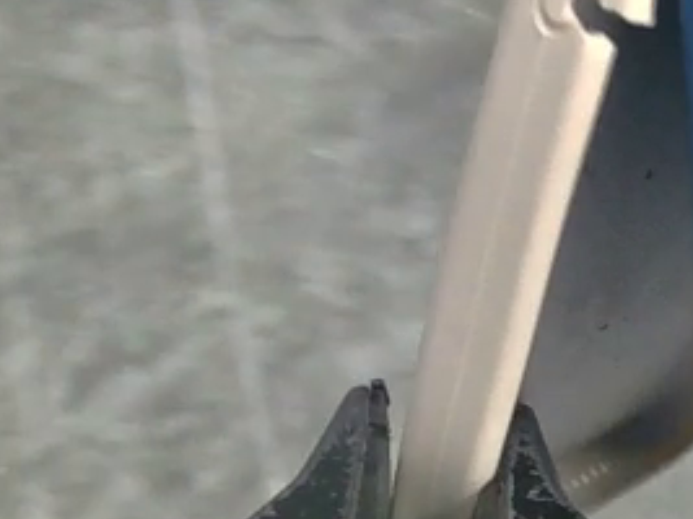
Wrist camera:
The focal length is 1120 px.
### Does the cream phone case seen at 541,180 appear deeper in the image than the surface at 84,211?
No

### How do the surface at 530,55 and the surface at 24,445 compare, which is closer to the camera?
The surface at 530,55

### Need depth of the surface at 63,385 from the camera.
34.7 cm

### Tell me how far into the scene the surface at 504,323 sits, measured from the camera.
11.1 cm

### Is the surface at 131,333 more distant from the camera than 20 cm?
Yes

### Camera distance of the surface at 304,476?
11.1 cm

